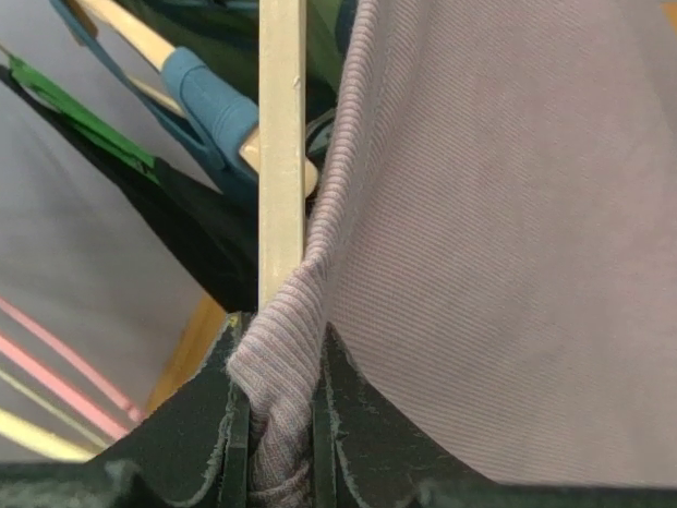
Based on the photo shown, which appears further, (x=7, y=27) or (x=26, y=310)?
(x=26, y=310)

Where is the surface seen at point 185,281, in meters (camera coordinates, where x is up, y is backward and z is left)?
(-0.038, -0.944, 0.208)

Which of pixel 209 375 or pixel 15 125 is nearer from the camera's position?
pixel 209 375

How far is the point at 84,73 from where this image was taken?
2.539 ft

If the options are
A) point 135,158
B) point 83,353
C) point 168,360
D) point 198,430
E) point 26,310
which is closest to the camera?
point 198,430

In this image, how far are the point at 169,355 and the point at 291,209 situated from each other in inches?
33.58

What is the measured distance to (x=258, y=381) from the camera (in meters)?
0.105

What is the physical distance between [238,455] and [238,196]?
486 millimetres

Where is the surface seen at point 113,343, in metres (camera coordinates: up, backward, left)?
(-0.111, -0.855, 0.278)

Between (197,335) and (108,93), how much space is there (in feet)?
1.081

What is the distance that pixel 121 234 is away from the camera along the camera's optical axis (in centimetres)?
84.3

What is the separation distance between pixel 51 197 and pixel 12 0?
8.21 inches

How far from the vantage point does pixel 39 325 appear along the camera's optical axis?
2.505 ft

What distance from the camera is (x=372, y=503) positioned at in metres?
0.062

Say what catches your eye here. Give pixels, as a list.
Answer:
- wooden hanger [285, 64]

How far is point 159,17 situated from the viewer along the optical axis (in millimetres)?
622

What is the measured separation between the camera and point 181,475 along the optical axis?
73 millimetres

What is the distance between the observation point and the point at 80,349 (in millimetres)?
817
